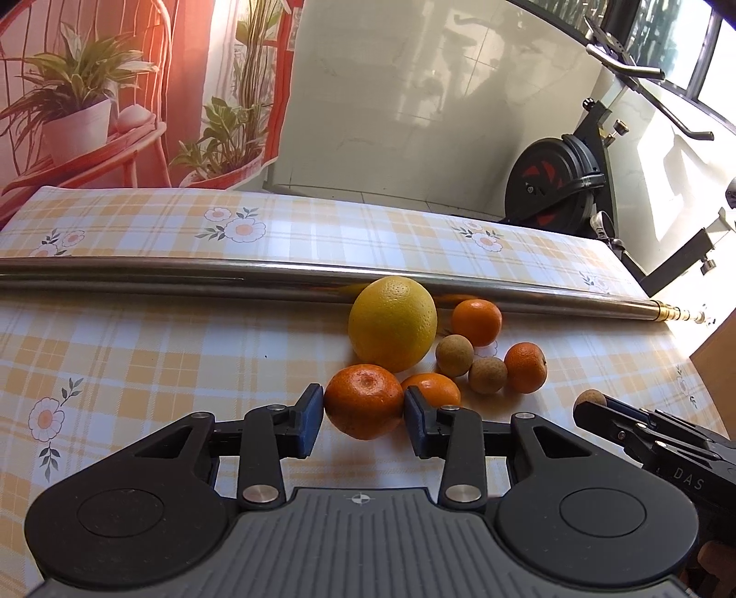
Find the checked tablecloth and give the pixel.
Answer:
[161, 359]

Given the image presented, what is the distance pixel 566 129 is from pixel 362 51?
96.8 cm

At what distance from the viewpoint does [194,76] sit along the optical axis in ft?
1.788

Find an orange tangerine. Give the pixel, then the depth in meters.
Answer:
(363, 393), 0.137 meters

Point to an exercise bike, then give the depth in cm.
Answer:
(560, 180), 99.4 cm

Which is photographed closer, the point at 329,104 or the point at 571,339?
the point at 571,339

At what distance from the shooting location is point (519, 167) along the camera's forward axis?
1212mm

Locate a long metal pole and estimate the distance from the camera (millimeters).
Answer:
(229, 275), 223 millimeters

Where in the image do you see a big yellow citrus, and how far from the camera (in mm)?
(393, 325), 197 mm

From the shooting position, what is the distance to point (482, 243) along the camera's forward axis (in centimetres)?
37.8

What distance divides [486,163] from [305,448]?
5.025 feet

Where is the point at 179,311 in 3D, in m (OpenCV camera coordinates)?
(-0.128, 0.000, 0.219)

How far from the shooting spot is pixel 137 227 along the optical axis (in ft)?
0.883

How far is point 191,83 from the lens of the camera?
55.0 centimetres

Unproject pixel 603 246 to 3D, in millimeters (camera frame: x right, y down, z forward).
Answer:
(435, -117, 498)

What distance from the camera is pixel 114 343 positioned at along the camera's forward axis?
18.7cm

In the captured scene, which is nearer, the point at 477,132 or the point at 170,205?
the point at 170,205

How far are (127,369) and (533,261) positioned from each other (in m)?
0.422

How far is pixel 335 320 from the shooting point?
0.809 ft

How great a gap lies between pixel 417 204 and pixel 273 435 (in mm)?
1458

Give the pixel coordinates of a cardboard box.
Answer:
(716, 368)

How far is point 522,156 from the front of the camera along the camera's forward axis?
1198 mm

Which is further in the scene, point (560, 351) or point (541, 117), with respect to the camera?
point (541, 117)
